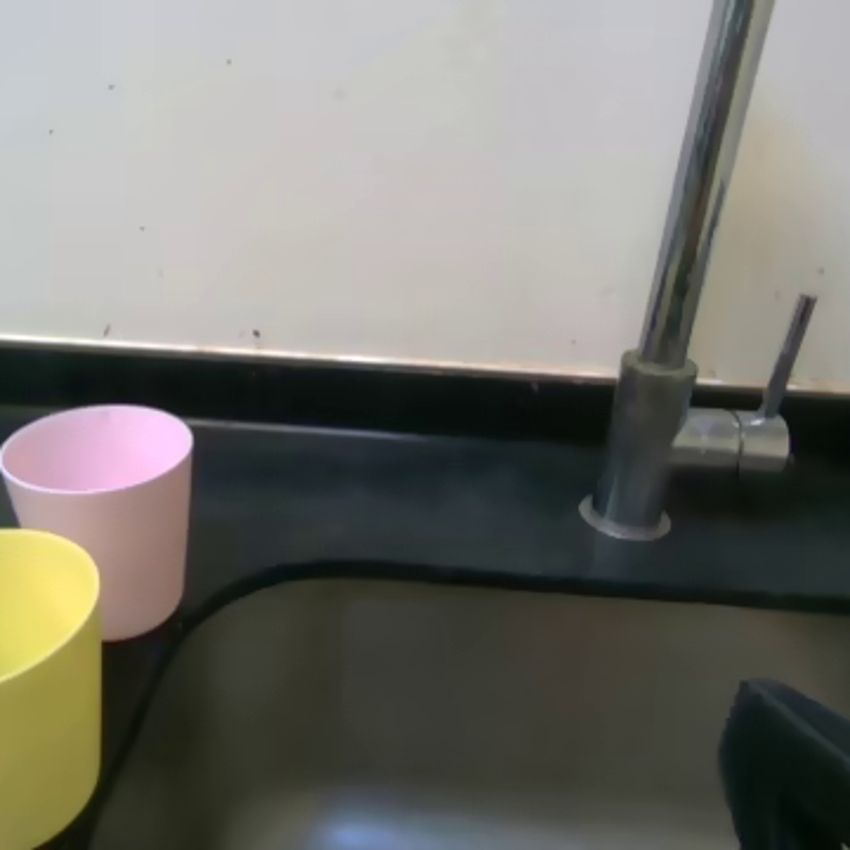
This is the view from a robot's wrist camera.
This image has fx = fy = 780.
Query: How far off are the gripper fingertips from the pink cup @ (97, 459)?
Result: My estimate: 26.7 cm.
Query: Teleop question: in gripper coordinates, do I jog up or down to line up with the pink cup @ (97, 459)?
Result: Shift down.
